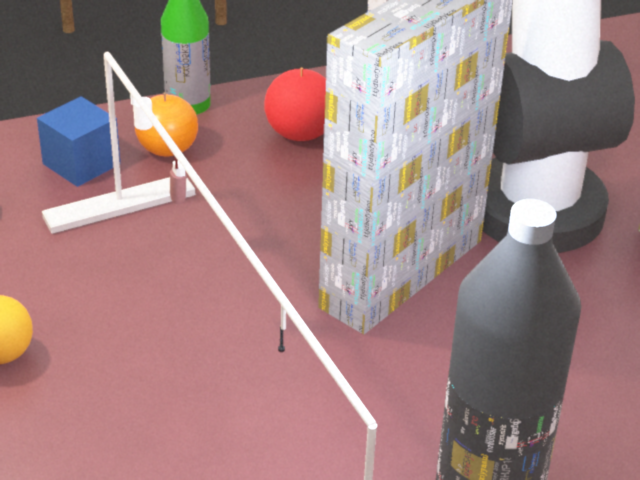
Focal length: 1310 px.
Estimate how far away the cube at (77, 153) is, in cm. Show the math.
Actual span: about 9.3 cm
Edge pixels: (71, 102), (81, 184)
Span in the image = sqrt((81 - 71)^2 + (184 - 102)^2) = 83 px
Distance = focal length * actual span / span in the image = 1310 * 9.3 / 83 = 146.8 cm
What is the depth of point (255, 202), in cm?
140.8
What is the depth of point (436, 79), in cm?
114.4
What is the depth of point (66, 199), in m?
1.40
